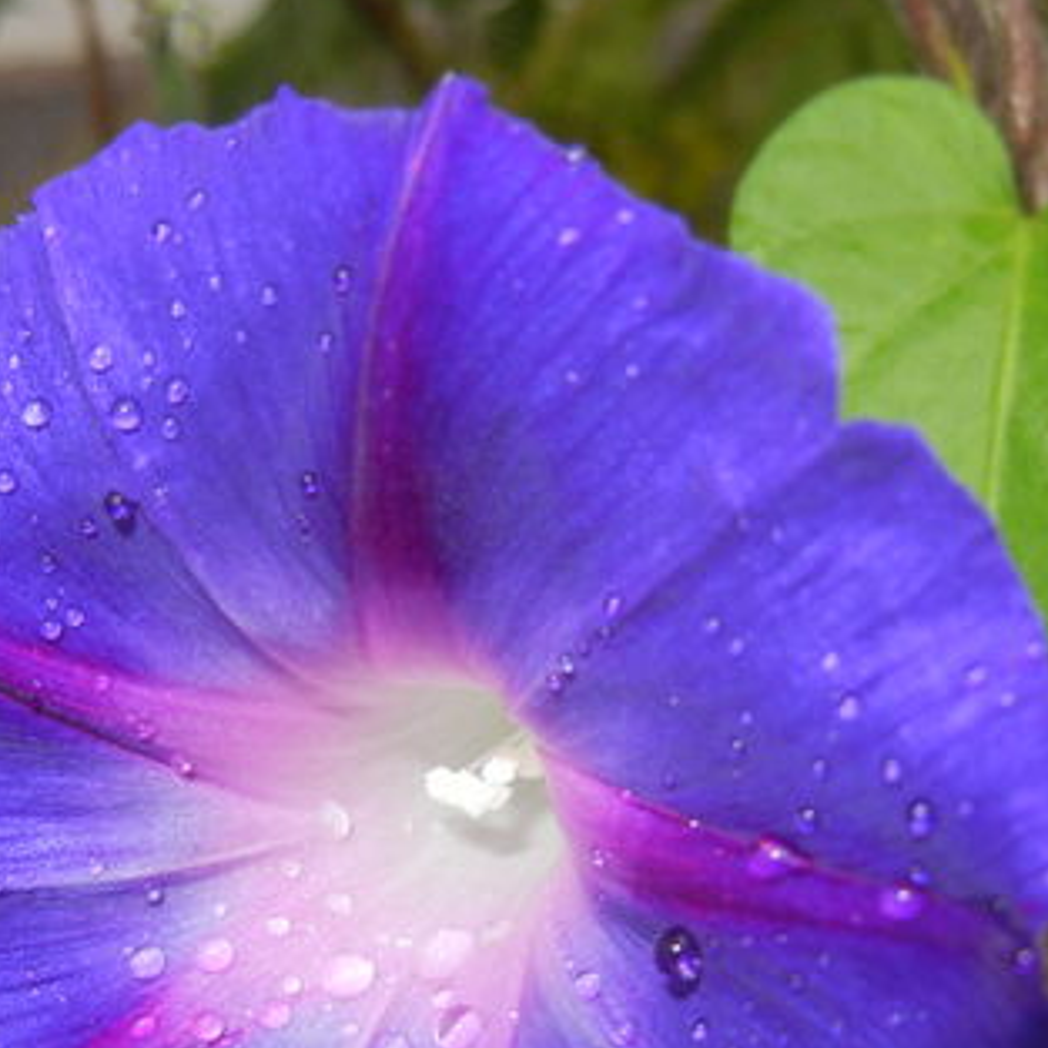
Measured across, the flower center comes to 13mm.
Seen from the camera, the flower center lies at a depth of 184mm.
